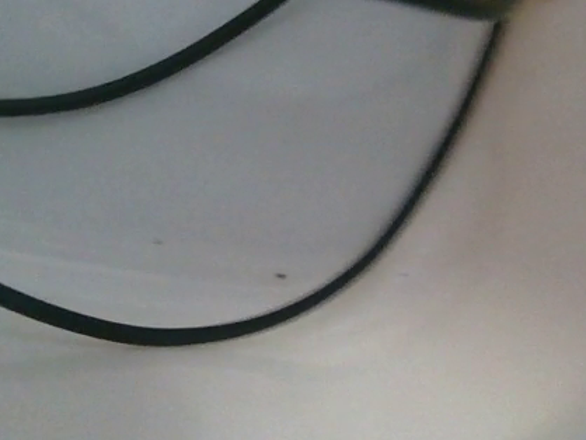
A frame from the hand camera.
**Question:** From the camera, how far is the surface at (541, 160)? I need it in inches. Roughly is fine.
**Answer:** 5

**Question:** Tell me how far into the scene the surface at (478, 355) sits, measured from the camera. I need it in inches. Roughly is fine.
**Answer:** 5

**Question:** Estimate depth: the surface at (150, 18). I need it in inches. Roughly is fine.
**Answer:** 4

